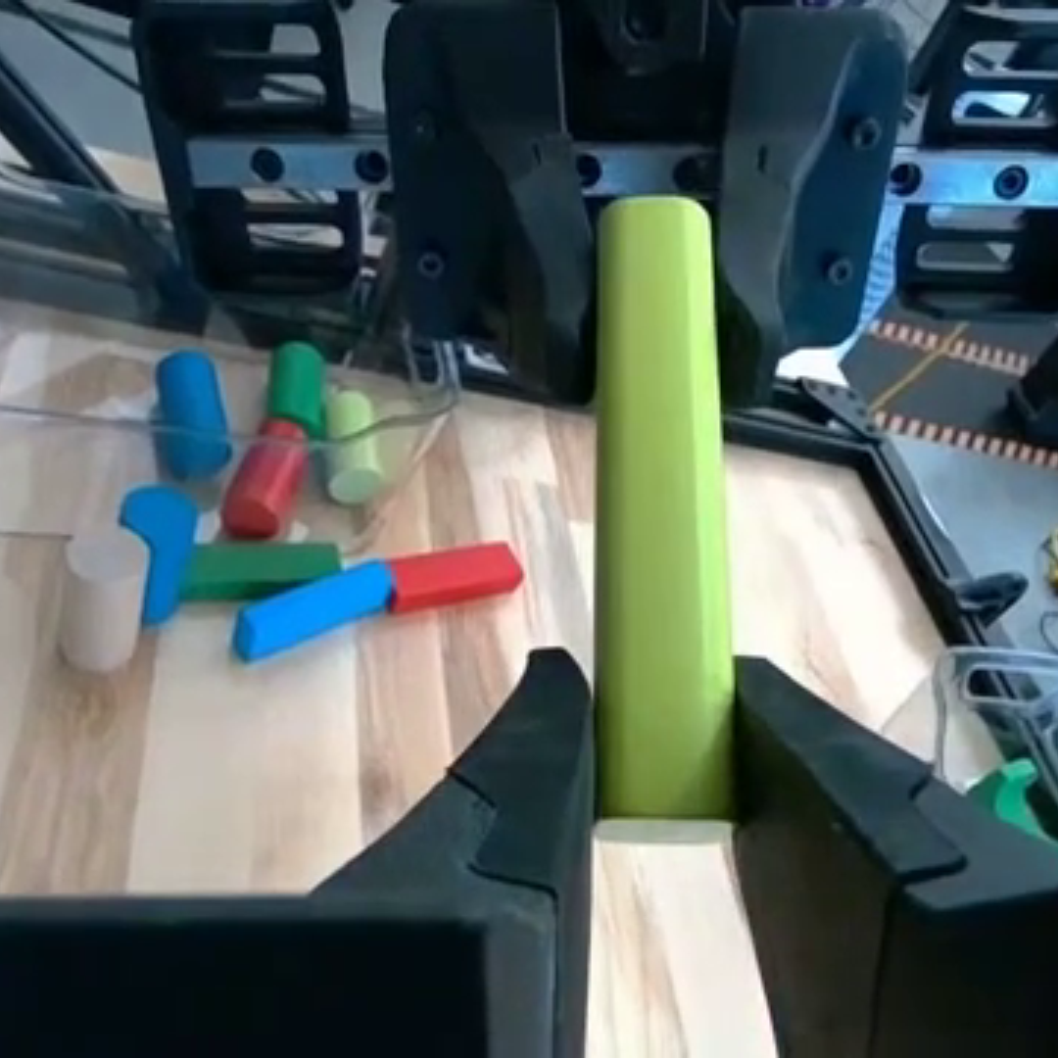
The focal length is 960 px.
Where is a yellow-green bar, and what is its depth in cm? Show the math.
Location: (662, 577)
Opposite edges: (598, 508), (724, 508)
Apparent size = 724 - 598 = 126 px
Physical size: about 1.4 cm
Depth = focal length * physical size / apparent size = 960 * 1.4 / 126 = 10.7 cm
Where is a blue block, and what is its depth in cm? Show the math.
Location: (277, 621)
Opposite edges: (234, 641), (389, 578)
Apparent size = sqrt((389 - 234)^2 + (641 - 578)^2) = 167 px
Physical size: about 7.7 cm
Depth = focal length * physical size / apparent size = 960 * 7.7 / 167 = 44.3 cm
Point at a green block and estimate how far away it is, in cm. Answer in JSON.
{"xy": [239, 571], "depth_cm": 43.7}
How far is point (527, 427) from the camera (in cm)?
62.2
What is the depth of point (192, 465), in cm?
42.4
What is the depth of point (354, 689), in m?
0.44
